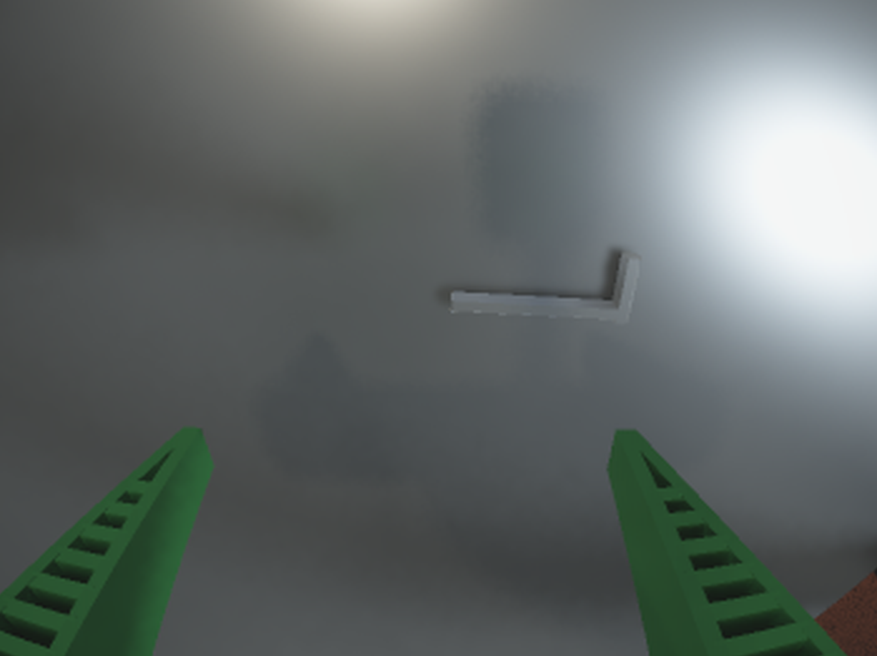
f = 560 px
> Shift needed to aim at point 289,176, excluding any forward motion (millimeters)? Number only. Use signs: + is left and down.
[40, -34]
> How far away along the pointing direction is the hex key at pixel 560,306 from the gripper fingertips (millimeters)? Number only.
75
> What translation of the gripper, in its own frame, lands the fingertips on point 321,174 (millimeters)? Number only. Positive means left and down and forward.
[29, -35, 82]
> Along the approach direction, how far must the gripper still advance to reach point 289,176 (millimeters)? Number only.
82
> Give me the fingertip distance to point 717,344. (Unit: millimeters) Number only.
138
> Would the tool's pointing direction hit within 26 mm of the hex key at pixel 560,306? Answer yes or no.
no
